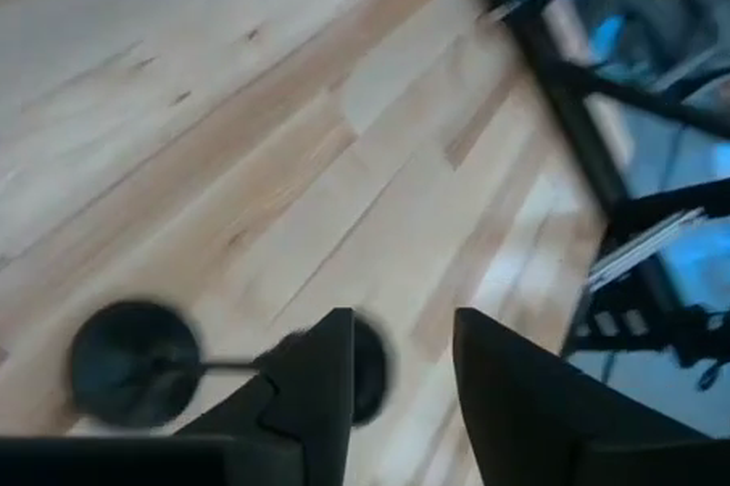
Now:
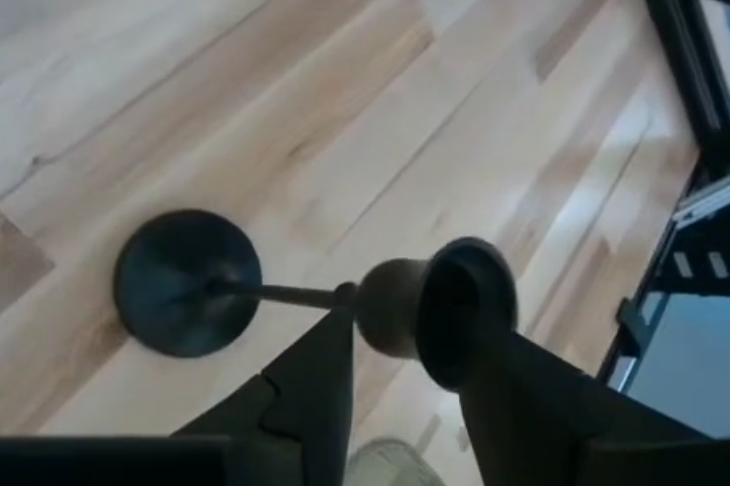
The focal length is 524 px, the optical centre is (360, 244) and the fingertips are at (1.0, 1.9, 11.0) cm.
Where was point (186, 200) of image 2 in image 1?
[135, 288]
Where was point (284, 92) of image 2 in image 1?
[222, 190]
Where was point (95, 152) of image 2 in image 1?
[52, 250]
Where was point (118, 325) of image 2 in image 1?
[70, 406]
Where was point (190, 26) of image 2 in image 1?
[138, 140]
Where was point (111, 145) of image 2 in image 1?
[67, 244]
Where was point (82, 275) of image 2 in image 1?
[37, 362]
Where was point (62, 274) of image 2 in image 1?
[17, 362]
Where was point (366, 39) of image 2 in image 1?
[294, 141]
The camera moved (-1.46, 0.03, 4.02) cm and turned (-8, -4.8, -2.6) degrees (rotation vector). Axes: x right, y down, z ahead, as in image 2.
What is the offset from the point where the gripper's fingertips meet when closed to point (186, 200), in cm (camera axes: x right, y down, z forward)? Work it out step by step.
In image 1: (135, 288)
Lens distortion: small
Corrected for the turn = (135, 288) rotated by (8, 4.8, 2.6) degrees = (185, 206)
Parallax in y = 206 − 200 = 6 px, too small to triangulate
Depth ≈ 25.5 cm
Right of the camera = (x − centre x) × depth / focal length = (186 − 360) × 25.5 / 524 = -8.5 cm
Down from the camera = (y − centre y) × depth / focal length = (200 − 244) × 25.5 / 524 = -2.1 cm
Offset = (right, down, depth) − fingertips = (-8.5, -2.1, 25.5) − (1.0, 1.9, 11.0) = (-9.5, -4.0, 14.5) cm
Is that point where the fingertips would close? no
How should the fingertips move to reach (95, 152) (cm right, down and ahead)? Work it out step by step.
In image 1: (52, 250)
Lens distortion: small, but the parallax is too slight for a reliable depth
Depth ≈ 23.4 cm
Right of the camera = (x − centre x) × depth / focal length = (95 − 360) × 23.4 / 524 = -11.8 cm
Down from the camera = (y − centre y) × depth / focal length = (152 − 244) × 23.4 / 524 = -4.1 cm
Offset = (right, down, depth) − fingertips = (-11.8, -4.1, 23.4) − (1.0, 1.9, 11.0) = (-12.8, -6.0, 12.4) cm
Is that point where the fingertips would close? no
